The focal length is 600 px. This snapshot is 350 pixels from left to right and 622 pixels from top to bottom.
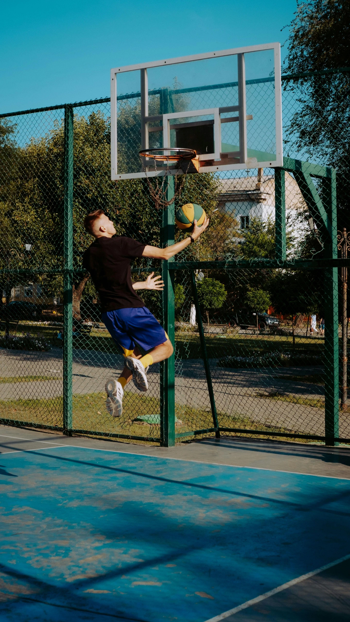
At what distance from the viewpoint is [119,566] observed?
3932mm

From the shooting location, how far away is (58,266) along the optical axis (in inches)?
514

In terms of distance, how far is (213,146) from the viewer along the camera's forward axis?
6949 mm

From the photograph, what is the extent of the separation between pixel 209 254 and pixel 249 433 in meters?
2.75

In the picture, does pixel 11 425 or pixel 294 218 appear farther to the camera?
pixel 294 218

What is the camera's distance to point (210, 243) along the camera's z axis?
12117mm

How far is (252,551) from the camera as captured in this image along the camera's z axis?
4207 mm

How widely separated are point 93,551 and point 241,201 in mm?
6751

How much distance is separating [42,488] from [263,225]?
18619mm

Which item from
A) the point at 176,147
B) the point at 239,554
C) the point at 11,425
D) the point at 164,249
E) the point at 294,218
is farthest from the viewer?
the point at 294,218

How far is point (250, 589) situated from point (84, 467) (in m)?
3.43

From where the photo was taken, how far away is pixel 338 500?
5.36m

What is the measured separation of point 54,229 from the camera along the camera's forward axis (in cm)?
1529

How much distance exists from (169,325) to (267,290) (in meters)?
18.4

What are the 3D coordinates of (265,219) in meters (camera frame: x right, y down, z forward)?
(4.34, -4.39, 28.91)

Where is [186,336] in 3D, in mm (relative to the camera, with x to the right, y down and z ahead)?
(309, 716, 16812)

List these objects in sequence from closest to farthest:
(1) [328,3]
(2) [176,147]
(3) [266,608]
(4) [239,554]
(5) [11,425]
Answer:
1. (3) [266,608]
2. (4) [239,554]
3. (2) [176,147]
4. (5) [11,425]
5. (1) [328,3]

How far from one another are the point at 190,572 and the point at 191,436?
14.1 ft

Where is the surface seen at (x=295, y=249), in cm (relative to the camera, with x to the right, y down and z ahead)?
(194, -99, 972)

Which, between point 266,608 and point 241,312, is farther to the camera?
point 241,312

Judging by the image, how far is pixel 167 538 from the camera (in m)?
4.45

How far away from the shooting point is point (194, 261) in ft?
25.0
